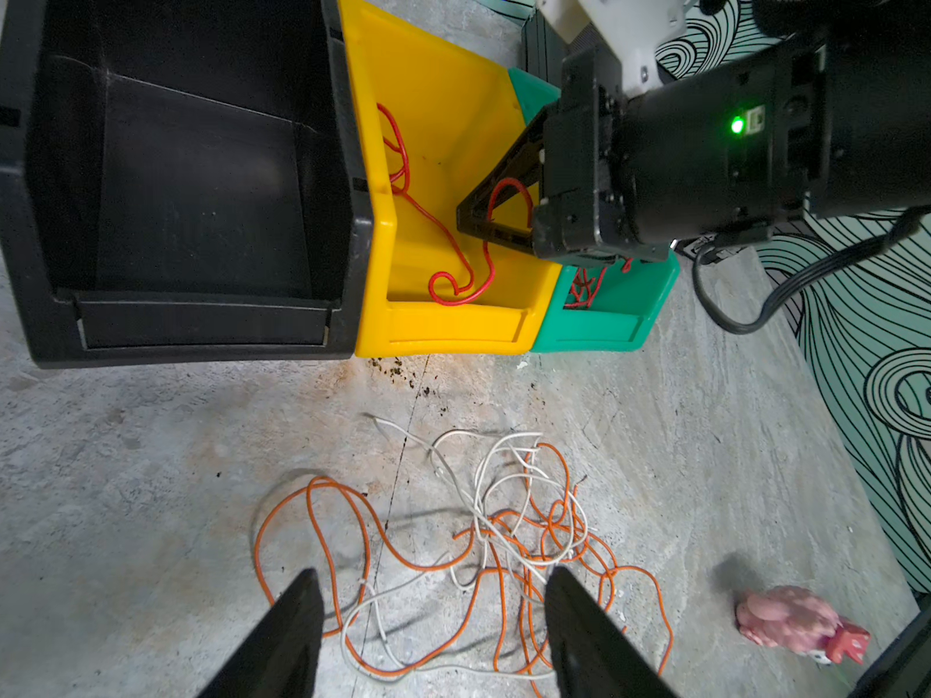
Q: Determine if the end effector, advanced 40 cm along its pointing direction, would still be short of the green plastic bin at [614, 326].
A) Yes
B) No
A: B
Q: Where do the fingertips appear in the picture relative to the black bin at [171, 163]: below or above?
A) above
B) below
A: B
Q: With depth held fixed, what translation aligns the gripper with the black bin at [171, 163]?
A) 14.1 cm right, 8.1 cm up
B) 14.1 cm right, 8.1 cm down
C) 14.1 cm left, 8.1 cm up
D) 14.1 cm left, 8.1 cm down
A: C
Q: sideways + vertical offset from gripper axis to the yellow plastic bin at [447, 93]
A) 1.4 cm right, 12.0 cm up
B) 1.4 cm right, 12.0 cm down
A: A
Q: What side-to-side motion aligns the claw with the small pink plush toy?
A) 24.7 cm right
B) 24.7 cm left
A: A
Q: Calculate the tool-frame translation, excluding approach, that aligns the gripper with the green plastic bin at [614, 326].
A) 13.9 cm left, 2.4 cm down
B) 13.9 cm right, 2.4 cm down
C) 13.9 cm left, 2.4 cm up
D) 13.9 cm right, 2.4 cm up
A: B
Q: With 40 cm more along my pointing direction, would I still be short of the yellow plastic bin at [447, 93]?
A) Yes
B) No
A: B
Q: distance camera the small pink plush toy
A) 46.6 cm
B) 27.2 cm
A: B
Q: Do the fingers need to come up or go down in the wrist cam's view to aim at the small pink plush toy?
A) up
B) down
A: B
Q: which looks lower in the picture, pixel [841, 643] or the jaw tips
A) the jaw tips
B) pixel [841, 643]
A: B
